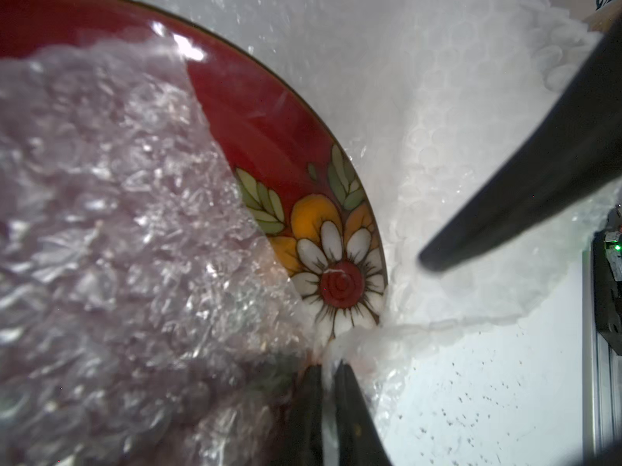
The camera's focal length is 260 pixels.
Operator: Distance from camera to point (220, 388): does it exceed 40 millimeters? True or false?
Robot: True
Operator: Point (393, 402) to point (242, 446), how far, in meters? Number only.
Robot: 0.079
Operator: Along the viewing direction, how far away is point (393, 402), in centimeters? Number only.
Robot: 12.9
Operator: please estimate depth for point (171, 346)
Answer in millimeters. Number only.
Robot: 79
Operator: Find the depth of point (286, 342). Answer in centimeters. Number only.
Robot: 9.8
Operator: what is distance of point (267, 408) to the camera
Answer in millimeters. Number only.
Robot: 88
